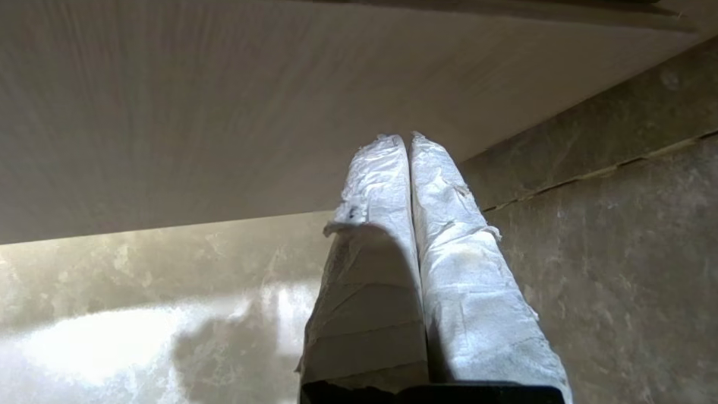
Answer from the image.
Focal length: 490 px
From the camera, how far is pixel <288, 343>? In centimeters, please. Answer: 55.8 cm, roughly.
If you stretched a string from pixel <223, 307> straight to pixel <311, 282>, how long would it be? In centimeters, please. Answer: My estimate is 10.4 cm.
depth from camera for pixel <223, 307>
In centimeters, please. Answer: I'd estimate 54.0 cm.
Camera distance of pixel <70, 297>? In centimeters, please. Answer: 48.7 cm from the camera.
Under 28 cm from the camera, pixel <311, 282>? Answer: No.
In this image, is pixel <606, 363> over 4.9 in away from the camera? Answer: Yes.
